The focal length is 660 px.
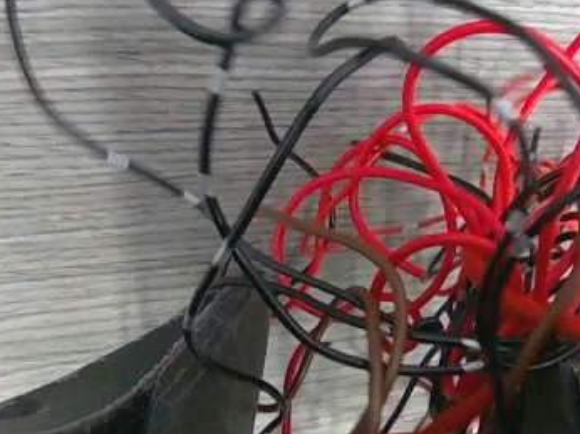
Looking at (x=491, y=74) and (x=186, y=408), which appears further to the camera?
(x=491, y=74)

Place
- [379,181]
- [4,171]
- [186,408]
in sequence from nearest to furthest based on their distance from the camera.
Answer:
1. [186,408]
2. [4,171]
3. [379,181]

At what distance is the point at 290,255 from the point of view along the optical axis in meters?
0.154

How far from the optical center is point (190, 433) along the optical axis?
9.7cm

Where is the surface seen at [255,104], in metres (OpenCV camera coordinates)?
(-0.007, -0.023, 0.139)

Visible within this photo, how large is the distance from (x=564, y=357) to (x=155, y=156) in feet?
0.289

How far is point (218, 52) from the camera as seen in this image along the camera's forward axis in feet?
0.439

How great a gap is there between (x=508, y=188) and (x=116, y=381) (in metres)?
0.088

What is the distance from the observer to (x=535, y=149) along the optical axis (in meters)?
0.160

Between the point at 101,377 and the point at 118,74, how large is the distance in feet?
0.206

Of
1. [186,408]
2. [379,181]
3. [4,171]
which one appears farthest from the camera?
[379,181]

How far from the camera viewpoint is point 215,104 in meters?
0.134

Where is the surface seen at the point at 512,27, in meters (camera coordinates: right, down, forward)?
(0.050, -0.042, 0.141)

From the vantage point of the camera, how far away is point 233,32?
0.435 ft

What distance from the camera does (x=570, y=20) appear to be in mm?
149

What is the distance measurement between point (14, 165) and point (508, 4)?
0.109 meters

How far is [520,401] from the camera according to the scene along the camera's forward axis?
0.107 m

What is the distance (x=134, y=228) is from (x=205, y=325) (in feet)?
0.127

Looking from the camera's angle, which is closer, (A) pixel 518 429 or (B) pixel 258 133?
(A) pixel 518 429

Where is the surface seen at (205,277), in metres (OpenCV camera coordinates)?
(-0.016, 0.012, 0.135)

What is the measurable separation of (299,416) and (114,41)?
10.2 cm

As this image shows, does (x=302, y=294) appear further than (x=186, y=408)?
Yes

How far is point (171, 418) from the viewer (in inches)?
3.48
